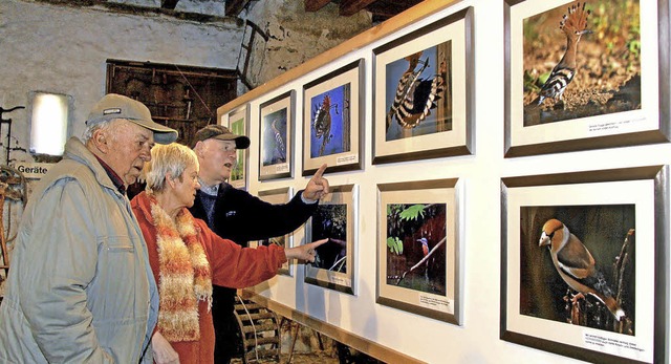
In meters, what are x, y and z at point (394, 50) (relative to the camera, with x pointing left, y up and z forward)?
(-0.23, 0.50, 2.40)

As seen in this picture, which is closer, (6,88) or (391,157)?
(391,157)

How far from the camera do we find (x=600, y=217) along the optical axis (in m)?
1.56

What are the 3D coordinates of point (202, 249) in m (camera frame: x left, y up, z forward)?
(0.55, -0.28, 2.62)

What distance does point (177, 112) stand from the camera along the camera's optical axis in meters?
7.43

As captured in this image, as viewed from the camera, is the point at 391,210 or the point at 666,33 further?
the point at 391,210

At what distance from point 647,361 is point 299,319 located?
2009mm

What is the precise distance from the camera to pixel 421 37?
2238 mm

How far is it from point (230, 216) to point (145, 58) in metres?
4.78

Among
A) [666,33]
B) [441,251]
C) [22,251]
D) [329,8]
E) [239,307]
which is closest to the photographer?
[666,33]

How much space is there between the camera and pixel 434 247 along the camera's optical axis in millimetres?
2162

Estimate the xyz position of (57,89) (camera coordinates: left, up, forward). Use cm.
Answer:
(315, 104, 711)

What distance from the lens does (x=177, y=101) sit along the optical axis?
24.4 ft

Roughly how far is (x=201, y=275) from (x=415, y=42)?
1.23m

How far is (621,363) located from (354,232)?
134 cm

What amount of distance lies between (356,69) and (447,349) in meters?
1.22

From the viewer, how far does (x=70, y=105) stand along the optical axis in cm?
719

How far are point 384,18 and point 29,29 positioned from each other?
12.9 feet

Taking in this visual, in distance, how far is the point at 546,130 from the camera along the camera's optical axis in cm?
171

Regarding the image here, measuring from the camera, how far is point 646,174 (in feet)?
4.79

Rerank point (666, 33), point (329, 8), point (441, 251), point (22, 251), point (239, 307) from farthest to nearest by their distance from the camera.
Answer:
point (329, 8) > point (239, 307) > point (441, 251) > point (22, 251) > point (666, 33)

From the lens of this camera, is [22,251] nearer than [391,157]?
Yes

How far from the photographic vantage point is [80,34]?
7.15 m
